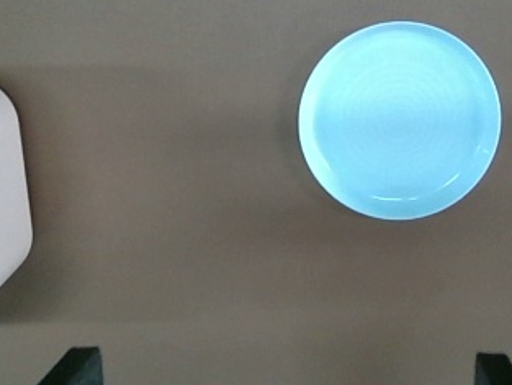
Question: Tell me how wide the blue plate located at (x=399, y=118) is.
Answer: 18.4 cm

Question: Quick one: depth of the blue plate located at (x=399, y=118)?
Answer: 58.9 cm

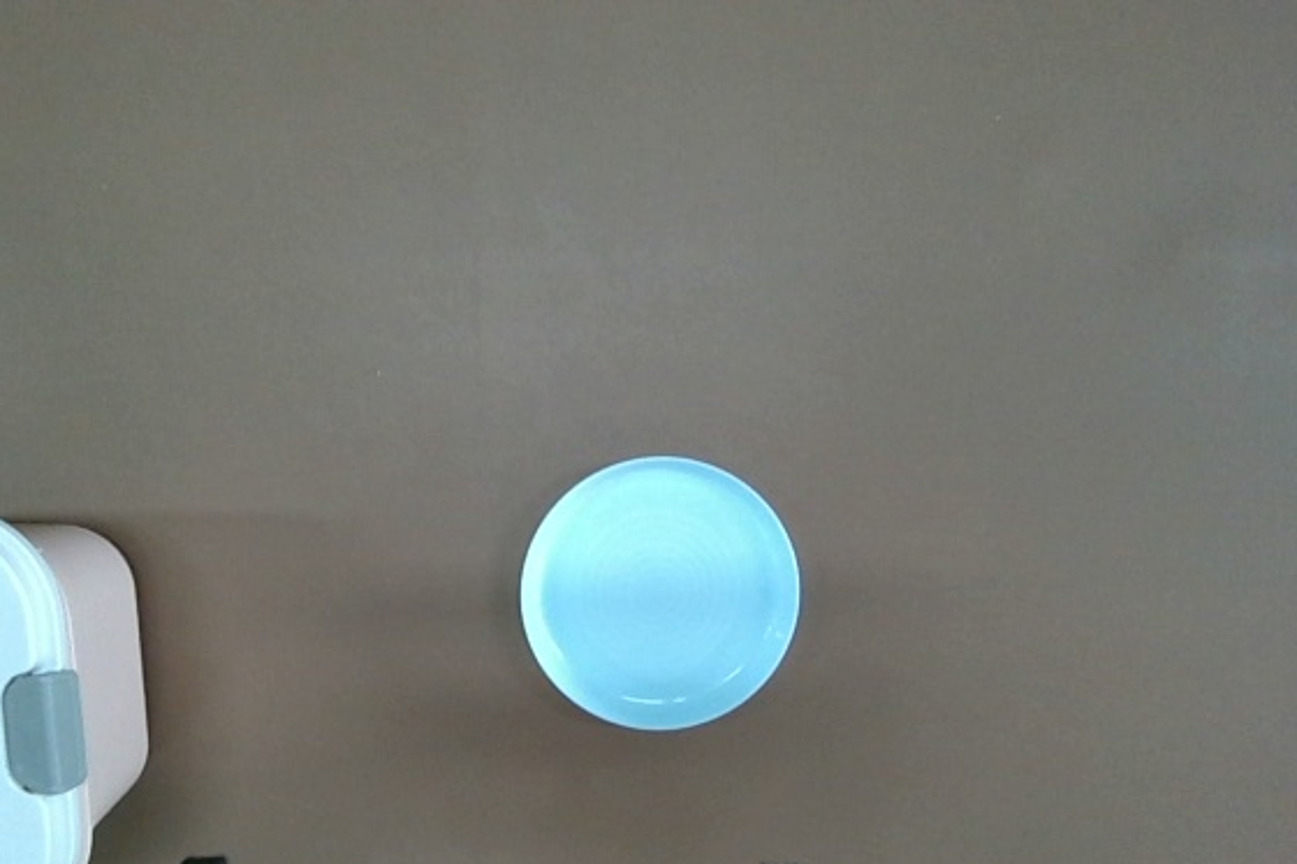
Question: Tell me how wide the blue dish located at (x=661, y=591) is.
Answer: 18.4 cm

Question: Quick one: depth of the blue dish located at (x=661, y=591)?
Answer: 60.5 cm

